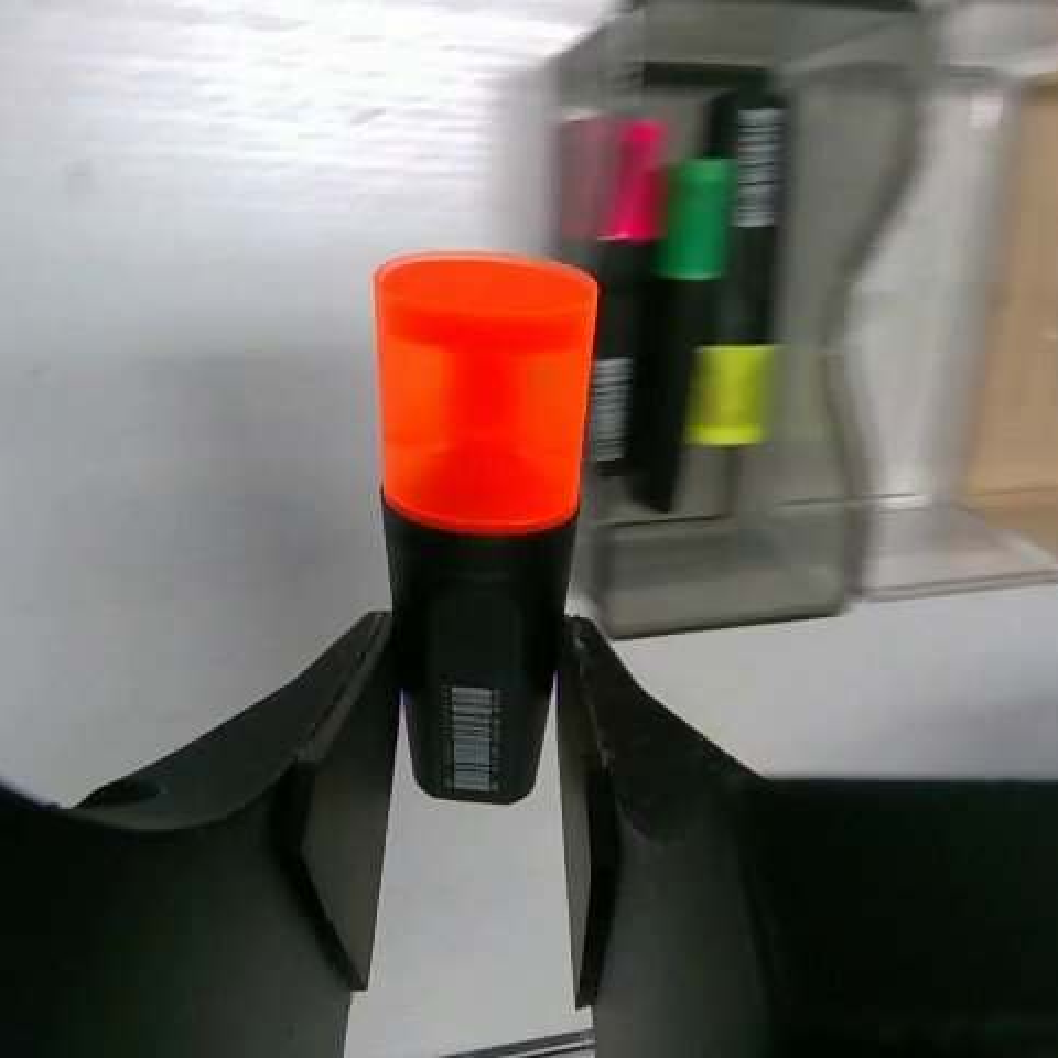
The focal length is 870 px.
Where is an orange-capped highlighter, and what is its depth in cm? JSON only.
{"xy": [486, 336], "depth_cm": 10.4}
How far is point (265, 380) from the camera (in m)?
0.258
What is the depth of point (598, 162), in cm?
22.7
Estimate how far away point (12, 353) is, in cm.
24.0
